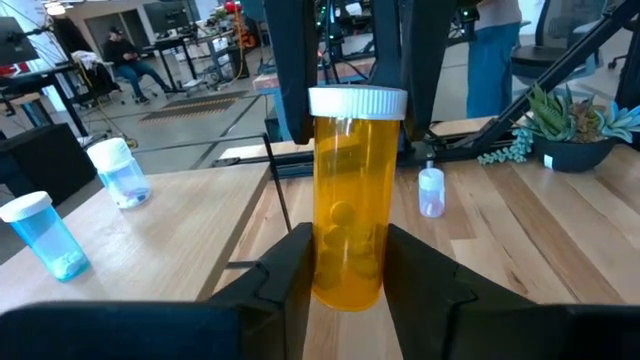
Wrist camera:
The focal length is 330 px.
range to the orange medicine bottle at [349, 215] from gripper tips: 2.4 centimetres
